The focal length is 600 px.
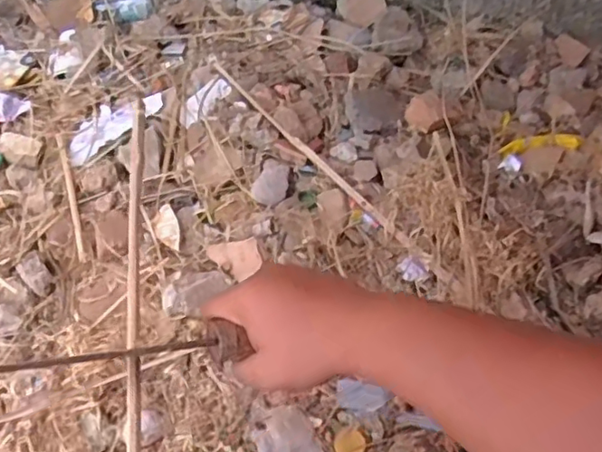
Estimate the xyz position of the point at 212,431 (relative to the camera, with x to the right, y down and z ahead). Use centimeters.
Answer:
(-11.2, 25.9, 76.3)

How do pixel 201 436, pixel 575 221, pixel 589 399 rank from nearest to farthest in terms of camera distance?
1. pixel 589 399
2. pixel 201 436
3. pixel 575 221

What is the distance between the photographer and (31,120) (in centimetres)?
101.8

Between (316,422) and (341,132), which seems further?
(341,132)

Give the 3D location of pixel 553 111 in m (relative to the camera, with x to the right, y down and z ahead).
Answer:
(0.433, -0.196, 1.039)

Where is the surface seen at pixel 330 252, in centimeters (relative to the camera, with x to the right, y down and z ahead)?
(4.2, 3.6, 84.1)

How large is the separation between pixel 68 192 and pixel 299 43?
0.497 meters

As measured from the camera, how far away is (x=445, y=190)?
86.0 centimetres

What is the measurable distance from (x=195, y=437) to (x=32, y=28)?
2.910ft

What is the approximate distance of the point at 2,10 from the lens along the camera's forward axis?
47.97 inches

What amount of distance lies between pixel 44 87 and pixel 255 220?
0.513 meters

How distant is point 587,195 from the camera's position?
90.1cm

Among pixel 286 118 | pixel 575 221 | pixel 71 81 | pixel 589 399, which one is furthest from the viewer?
pixel 71 81

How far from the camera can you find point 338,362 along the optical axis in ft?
1.277

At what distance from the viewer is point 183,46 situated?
1155 mm

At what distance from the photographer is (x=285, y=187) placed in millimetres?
937

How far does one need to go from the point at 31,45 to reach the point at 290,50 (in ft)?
1.644

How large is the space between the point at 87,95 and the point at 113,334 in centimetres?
50.6

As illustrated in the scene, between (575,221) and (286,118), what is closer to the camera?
(575,221)

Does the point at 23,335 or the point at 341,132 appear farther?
the point at 341,132

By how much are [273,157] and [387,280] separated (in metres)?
0.289

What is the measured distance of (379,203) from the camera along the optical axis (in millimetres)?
910

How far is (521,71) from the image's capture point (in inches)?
42.54
